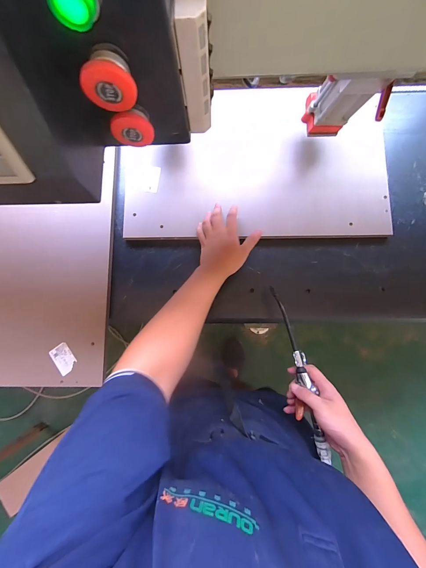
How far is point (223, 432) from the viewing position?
0.436 metres

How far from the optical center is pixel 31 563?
15.0 centimetres

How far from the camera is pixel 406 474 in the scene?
4.151ft

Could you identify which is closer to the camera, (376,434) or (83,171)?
(83,171)

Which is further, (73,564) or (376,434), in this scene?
(376,434)

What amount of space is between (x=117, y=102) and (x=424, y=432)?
1765 mm

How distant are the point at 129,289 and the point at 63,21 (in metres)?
0.462

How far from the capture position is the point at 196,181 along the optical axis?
58.4 cm

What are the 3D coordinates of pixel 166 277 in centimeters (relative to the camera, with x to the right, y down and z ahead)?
(-10.5, -1.4, 57.0)

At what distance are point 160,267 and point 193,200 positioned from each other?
17.0 centimetres

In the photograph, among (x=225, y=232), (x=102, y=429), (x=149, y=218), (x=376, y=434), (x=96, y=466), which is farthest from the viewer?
(x=376, y=434)

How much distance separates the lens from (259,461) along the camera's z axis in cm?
31.5

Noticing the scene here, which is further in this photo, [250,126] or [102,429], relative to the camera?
[250,126]

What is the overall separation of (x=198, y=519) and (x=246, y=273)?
445 mm

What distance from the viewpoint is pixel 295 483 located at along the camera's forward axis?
28.3 centimetres

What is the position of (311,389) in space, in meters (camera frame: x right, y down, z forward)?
(0.172, 0.184, 0.443)

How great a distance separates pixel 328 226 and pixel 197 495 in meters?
0.525

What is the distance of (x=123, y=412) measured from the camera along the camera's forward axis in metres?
0.270

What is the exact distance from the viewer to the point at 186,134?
0.276 m

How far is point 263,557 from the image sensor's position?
18.6 centimetres

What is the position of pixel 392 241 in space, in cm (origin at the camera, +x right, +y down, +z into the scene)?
(39.3, -9.3, 55.4)

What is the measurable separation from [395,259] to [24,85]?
646mm

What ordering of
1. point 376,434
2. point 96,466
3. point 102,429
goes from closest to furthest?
1. point 96,466
2. point 102,429
3. point 376,434
